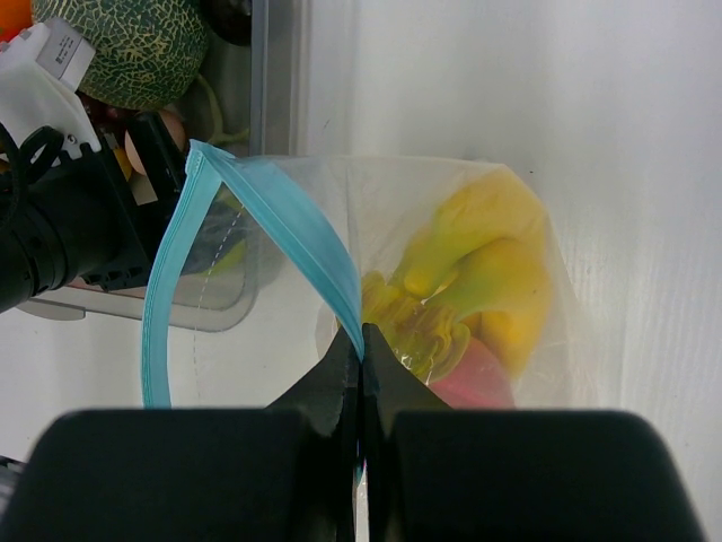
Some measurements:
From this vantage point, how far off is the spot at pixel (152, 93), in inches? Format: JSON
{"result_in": 13.3}
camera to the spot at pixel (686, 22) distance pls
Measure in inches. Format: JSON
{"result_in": 10.7}
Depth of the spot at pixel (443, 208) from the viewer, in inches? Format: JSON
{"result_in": 13.1}
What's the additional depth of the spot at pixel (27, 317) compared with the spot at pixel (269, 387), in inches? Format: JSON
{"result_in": 4.2}
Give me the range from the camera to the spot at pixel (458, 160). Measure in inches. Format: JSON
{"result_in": 12.9}
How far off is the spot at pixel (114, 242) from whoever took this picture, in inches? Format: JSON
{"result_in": 10.3}
